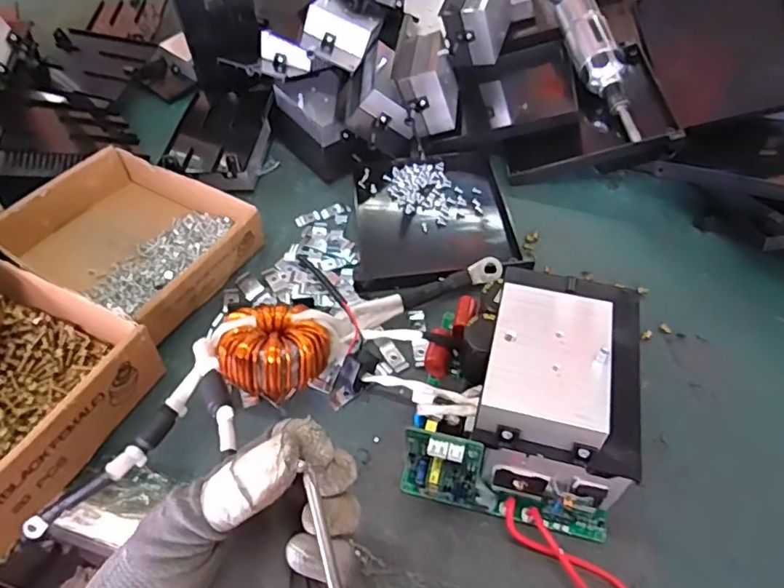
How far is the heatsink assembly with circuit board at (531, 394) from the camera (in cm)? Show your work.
Edges: (523, 269), (523, 521)
Real size ≈ 15.0 cm
Apparent size = 521 - 269 = 252 px
Focal length ≈ 560 px
Distance = focal length · real size / apparent size = 560 · 15.0 / 252 = 33.3 cm
